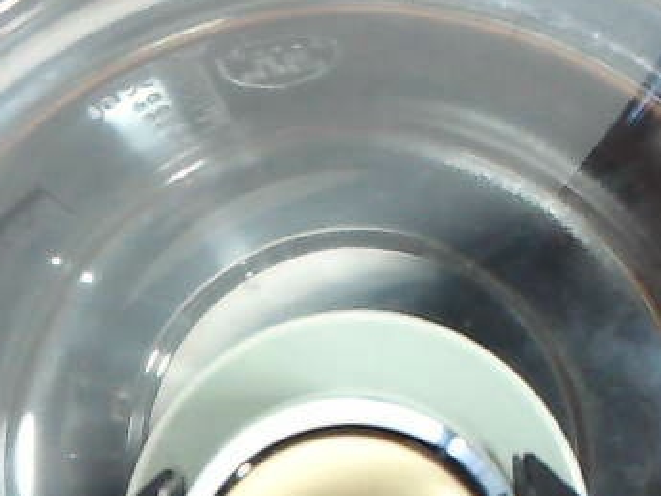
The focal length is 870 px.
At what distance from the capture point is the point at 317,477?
0.10m

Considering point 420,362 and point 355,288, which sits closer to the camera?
point 420,362

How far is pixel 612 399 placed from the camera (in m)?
0.24

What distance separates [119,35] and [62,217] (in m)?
0.04

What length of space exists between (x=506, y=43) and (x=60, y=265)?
11.3 centimetres

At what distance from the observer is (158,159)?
0.20 metres

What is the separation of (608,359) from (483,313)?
0.122ft

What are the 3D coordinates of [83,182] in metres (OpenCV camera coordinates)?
(-0.055, -0.014, 0.197)

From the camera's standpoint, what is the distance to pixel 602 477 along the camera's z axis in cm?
23.7

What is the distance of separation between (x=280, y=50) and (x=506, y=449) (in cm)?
10.4

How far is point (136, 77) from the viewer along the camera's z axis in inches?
7.28

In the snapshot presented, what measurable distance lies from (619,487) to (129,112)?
16.0cm

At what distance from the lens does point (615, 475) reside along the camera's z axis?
0.23 m

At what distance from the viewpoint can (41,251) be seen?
200 mm

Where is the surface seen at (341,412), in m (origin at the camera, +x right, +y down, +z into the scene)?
(0.001, 0.020, 0.104)

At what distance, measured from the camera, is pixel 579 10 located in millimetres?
174

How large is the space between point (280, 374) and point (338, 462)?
21 millimetres

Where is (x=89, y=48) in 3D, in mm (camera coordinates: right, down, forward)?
(-48, -40, 178)

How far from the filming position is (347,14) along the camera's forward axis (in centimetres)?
18.2
